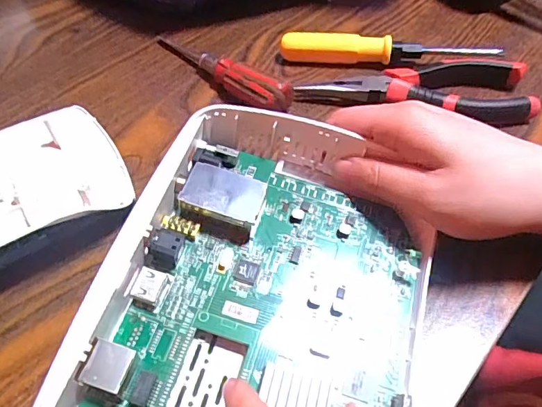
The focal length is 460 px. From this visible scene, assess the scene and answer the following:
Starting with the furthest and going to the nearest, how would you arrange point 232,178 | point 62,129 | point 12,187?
point 62,129 > point 12,187 > point 232,178

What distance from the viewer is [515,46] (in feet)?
1.163

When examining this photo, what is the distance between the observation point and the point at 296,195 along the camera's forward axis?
0.237 meters

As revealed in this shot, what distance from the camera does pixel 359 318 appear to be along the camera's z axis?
0.206 meters

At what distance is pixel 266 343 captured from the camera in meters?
0.196

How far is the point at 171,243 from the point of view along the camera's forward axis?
0.667 feet

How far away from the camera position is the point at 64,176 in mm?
288

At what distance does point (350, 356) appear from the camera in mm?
197

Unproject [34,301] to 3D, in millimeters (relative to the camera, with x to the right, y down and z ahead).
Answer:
(-122, 50, 239)

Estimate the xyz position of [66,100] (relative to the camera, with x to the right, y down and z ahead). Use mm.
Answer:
(-148, -74, 334)

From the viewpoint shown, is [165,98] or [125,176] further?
[165,98]

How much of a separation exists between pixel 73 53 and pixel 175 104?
0.366 ft

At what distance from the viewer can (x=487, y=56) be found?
33.0 cm

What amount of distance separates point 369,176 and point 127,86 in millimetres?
209

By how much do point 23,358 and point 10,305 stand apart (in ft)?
0.106

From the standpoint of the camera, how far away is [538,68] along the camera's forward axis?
336mm

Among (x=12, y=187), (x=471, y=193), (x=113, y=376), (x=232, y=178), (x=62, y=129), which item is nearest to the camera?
(x=113, y=376)

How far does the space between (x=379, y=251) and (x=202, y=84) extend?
0.635 feet

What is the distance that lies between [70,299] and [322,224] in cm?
13.4

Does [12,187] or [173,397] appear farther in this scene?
[12,187]

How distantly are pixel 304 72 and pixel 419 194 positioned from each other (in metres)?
0.174

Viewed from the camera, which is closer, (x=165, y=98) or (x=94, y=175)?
(x=94, y=175)

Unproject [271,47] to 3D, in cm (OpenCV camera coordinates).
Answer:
(0.1, -12.4, 36.8)
